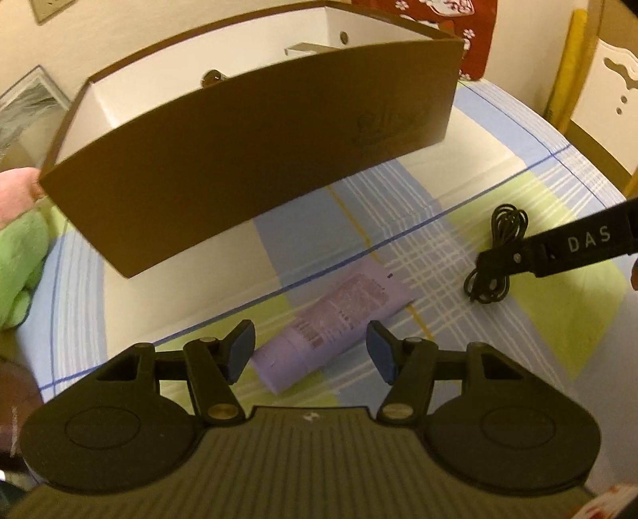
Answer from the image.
Wider than 0.81 inches? I mean the pale lilac tube.
a) Yes
b) No
-> a
Tell me how far into the scene the pale lilac tube sits, measured from the camera.
a) 1 inch
b) 4 inches
c) 6 inches
d) 2 inches
-> c
